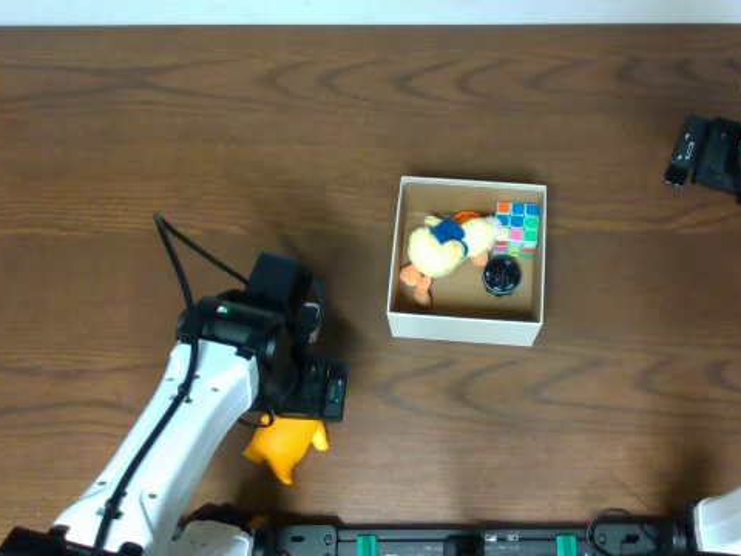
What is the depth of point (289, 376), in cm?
68.6
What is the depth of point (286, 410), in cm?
72.9
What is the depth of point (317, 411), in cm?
72.6
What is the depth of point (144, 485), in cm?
45.1
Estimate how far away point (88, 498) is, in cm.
44.0
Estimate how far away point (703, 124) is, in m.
0.678
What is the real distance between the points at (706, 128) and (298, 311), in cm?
42.9
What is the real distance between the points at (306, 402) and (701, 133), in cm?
47.5
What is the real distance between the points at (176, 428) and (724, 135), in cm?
53.6
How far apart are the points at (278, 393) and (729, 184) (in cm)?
47.0
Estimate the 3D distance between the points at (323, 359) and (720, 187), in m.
0.428
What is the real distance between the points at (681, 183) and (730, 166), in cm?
5.2
